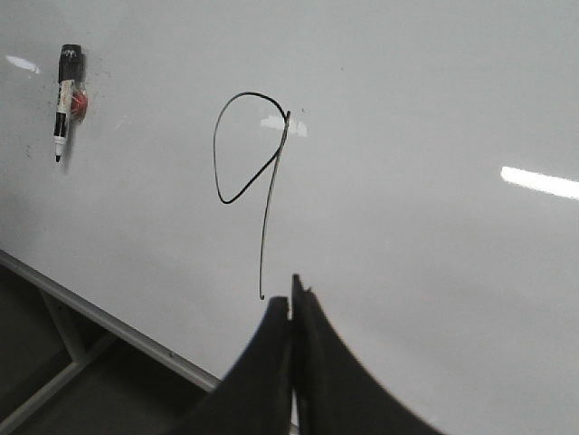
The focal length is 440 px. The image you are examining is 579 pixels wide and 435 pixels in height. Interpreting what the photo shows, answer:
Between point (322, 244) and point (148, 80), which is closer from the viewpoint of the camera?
point (322, 244)

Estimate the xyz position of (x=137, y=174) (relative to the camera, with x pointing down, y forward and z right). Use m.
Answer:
(-0.038, 0.518, -0.173)

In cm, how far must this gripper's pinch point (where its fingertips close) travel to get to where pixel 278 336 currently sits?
2.7

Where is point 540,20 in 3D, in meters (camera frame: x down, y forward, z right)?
(-0.135, 0.324, 0.183)

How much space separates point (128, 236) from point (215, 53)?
0.233 meters

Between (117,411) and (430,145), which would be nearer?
(430,145)

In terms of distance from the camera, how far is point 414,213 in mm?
368

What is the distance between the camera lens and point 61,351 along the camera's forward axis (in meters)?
1.133

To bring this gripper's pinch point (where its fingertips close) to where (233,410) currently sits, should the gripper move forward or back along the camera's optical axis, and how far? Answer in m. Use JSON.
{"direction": "back", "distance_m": 0.050}

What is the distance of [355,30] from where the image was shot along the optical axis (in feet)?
1.285

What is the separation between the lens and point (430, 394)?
0.365m

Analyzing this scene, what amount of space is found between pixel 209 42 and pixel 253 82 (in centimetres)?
7.2

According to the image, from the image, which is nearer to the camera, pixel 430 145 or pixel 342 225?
pixel 430 145

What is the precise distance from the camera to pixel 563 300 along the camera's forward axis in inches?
12.47

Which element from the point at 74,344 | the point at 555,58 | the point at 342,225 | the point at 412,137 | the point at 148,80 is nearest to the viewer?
the point at 555,58

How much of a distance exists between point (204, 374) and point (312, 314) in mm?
422

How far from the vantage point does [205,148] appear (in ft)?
1.549

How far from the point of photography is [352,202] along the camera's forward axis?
1.296ft

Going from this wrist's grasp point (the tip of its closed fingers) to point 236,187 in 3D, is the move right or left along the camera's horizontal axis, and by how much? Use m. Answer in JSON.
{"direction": "left", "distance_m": 0.054}

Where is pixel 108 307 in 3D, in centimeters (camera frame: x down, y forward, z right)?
(12.3, 54.7, -21.8)

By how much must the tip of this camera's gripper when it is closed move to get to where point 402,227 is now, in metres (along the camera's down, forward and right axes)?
(-0.015, 0.257, 0.094)

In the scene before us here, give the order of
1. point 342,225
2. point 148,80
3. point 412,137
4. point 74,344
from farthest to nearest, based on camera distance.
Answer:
point 74,344 > point 148,80 > point 342,225 > point 412,137

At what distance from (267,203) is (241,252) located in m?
0.059

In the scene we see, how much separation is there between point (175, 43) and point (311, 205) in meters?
0.237

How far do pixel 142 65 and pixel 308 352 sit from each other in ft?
1.620

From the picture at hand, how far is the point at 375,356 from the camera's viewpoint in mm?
390

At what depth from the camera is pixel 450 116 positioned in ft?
1.160
